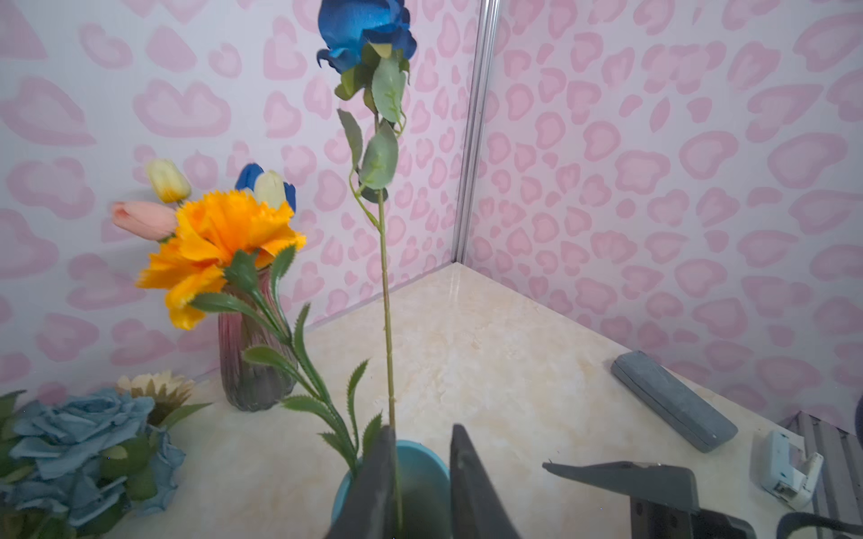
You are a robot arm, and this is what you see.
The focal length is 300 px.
1. If the gripper sweeps from the far right of the camera view to the far left, does it pass the vivid blue rose @ (253, 171) before or after passing its current position?
after
2. Hit the vase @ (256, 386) sideways toward the nearest side edge of the frame. Which way is that, left or right?
left
3. If a crop mistakenly cut the vivid blue rose @ (253, 171) out of the photo, which half was removed, right or left?
left
